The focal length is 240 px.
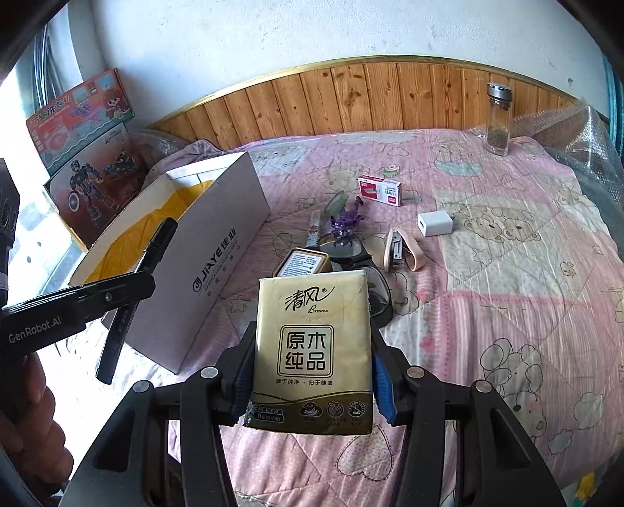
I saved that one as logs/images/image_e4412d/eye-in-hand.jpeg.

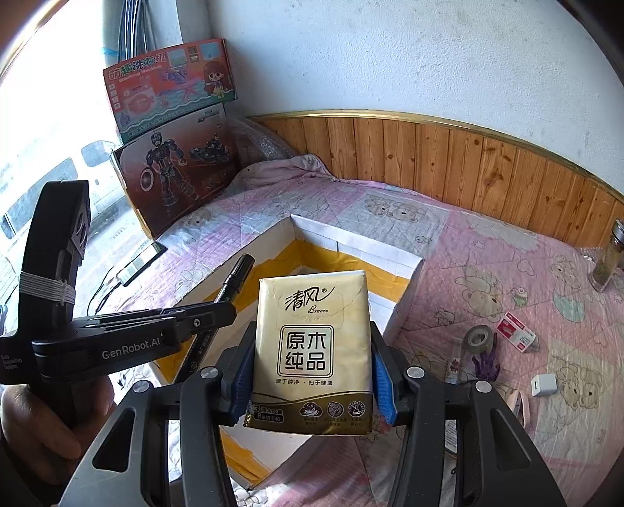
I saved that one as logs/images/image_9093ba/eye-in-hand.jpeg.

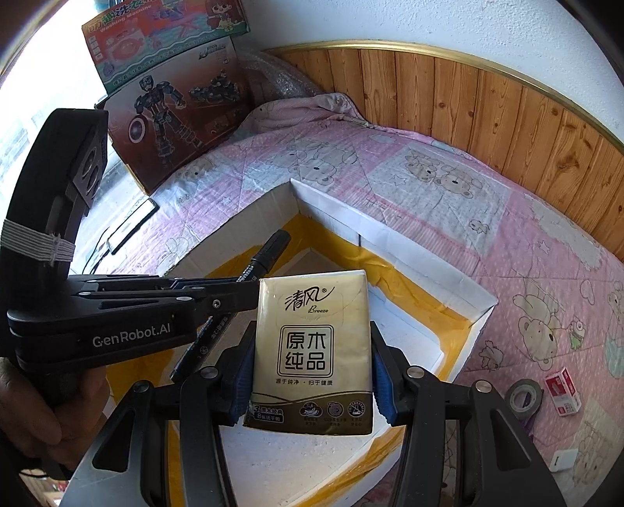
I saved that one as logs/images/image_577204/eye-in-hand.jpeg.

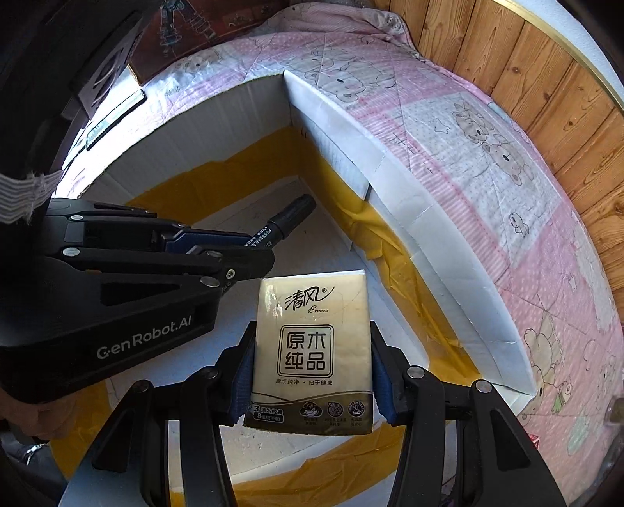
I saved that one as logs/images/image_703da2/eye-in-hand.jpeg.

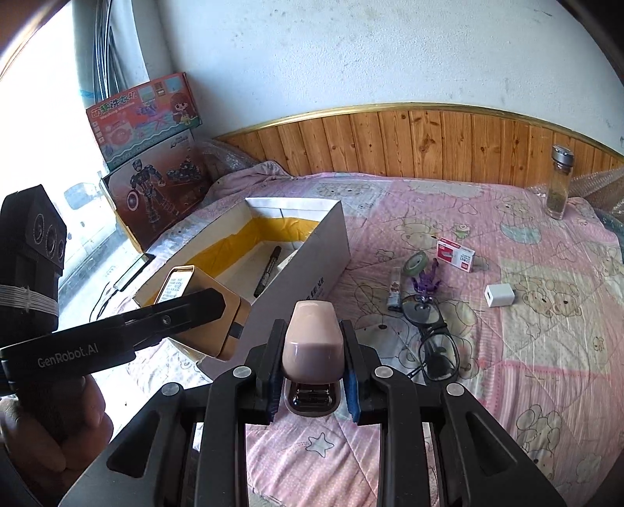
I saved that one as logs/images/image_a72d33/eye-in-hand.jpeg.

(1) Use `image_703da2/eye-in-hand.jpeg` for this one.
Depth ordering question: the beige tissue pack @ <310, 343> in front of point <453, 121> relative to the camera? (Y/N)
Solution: Y
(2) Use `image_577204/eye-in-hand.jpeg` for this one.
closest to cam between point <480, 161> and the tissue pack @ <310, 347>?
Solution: the tissue pack @ <310, 347>
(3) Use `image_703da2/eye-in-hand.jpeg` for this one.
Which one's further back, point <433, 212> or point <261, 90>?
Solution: point <261, 90>
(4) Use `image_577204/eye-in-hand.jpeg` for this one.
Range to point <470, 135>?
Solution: roughly 369 mm
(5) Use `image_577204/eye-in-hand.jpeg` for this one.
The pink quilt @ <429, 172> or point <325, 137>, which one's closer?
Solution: the pink quilt @ <429, 172>
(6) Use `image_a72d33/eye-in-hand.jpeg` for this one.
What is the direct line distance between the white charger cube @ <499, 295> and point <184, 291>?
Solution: roughly 375 mm
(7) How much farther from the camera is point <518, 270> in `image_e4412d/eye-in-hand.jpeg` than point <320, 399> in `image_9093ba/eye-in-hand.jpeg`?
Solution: 137 mm
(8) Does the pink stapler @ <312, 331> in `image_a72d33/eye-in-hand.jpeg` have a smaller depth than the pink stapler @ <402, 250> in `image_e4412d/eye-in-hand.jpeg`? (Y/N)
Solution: Y
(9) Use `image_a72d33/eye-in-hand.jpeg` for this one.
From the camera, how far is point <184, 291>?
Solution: roughly 127 mm
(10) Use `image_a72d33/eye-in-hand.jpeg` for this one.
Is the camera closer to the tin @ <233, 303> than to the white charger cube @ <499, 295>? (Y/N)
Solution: Y
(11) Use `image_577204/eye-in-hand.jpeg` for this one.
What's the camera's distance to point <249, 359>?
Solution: roughly 90 mm
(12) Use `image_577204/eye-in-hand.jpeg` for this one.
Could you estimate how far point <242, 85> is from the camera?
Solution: roughly 577 mm
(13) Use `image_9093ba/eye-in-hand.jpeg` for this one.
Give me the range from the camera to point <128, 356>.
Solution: roughly 78 mm
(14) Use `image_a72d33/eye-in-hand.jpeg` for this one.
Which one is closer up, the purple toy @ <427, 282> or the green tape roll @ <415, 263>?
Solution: the purple toy
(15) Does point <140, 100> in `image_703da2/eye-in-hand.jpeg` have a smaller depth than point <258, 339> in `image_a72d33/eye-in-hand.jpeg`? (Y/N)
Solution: N
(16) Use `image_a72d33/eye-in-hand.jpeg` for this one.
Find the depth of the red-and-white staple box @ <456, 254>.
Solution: roughly 345 mm
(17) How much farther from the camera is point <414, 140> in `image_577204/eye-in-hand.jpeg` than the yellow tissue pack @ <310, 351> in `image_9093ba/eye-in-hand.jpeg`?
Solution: 368 mm
